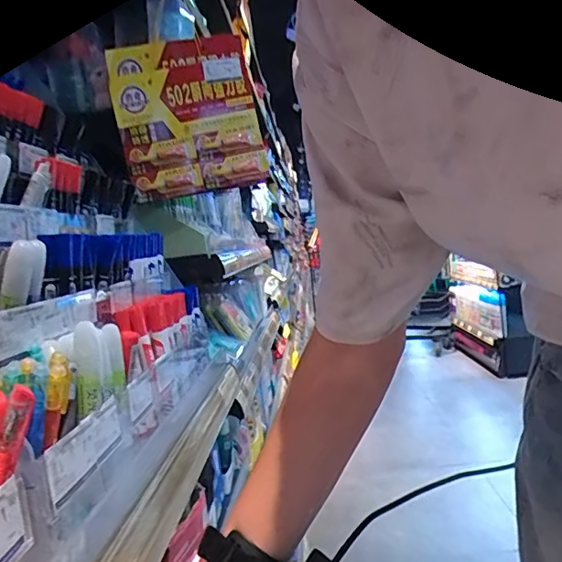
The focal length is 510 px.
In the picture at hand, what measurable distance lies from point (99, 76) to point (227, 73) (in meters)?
0.23

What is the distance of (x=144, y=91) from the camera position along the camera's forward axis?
2.799 feet

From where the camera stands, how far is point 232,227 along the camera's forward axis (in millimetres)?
1239

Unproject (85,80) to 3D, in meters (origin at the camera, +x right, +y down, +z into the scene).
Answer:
(-0.339, -0.348, 0.884)

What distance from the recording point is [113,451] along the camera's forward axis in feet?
1.37

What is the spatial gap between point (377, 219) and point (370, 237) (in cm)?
2.0

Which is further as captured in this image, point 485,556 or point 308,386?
point 485,556

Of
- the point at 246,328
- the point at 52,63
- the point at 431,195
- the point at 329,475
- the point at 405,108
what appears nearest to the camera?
the point at 405,108

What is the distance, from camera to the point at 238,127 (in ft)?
2.86

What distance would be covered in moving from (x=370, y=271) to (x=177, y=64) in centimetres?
65.5

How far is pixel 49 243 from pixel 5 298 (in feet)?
0.27

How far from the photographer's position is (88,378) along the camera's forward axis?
16.12 inches

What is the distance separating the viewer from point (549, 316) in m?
0.45

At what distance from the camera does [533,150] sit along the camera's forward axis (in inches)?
9.49

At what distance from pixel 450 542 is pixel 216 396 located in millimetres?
1186

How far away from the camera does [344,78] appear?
27.3cm

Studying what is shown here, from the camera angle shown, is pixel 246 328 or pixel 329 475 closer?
pixel 329 475

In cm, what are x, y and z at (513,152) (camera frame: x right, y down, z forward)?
(11.3, -6.2, 24.7)

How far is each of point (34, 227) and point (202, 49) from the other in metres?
0.51

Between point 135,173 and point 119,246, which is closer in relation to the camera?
point 119,246

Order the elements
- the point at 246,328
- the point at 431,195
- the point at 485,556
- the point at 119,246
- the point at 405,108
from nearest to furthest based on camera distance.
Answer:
the point at 405,108 < the point at 431,195 < the point at 119,246 < the point at 246,328 < the point at 485,556

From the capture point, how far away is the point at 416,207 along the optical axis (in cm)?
31.2

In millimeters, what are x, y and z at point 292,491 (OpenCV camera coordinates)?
(9, 158, 383)
